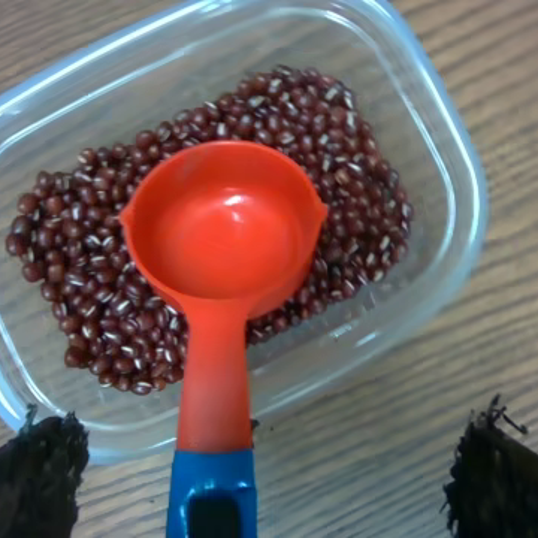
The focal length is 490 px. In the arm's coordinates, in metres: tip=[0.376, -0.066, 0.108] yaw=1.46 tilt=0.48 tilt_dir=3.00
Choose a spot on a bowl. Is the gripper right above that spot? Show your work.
Bowl: at (178, 59)
Where the gripper would land: (272, 394)
Error right in the image ≈ -0.031 m
Error up in the image ≈ 0.104 m
Image right, in the arm's axes = (cos(yaw), sin(yaw)) = (cos(1.46), sin(1.46)) = (0.111, 0.994)
Image up, in the arm's axes = (-sin(yaw), cos(yaw)) = (-0.994, 0.111)
Move = error right * image right + error up * image up = -0.031 * (0.111, 0.994) + 0.104 * (-0.994, 0.111) = (-0.107, -0.019) m
New position = tip + move = (0.376, -0.066) + (-0.107, -0.019) = (0.269, -0.085) m
Length of the move = sqrt((-0.107)^2 + (-0.019)^2) = 0.109 m
Lined up (within 0.02 m)? 0.109 >= 0.02, so no
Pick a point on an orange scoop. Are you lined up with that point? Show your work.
Orange scoop: at (224, 214)
Where the gripper would land: (272, 394)
Error right in the image ≈ -0.019 m
Error up in the image ≈ 0.058 m
Image right, in the arm's axes = (cos(yaw), sin(yaw)) = (cos(1.46), sin(1.46)) = (0.111, 0.994)
Image up, in the arm's axes = (-sin(yaw), cos(yaw)) = (-0.994, 0.111)
Move = error right * image right + error up * image up = -0.019 * (0.111, 0.994) + 0.058 * (-0.994, 0.111) = (-0.060, -0.012) m
New position = tip + move = (0.376, -0.066) + (-0.060, -0.012) = (0.316, -0.078) m
Length of the move = sqrt((-0.060)^2 + (-0.012)^2) = 0.061 m
Lined up (within 0.02 m)? 0.061 >= 0.02, so no
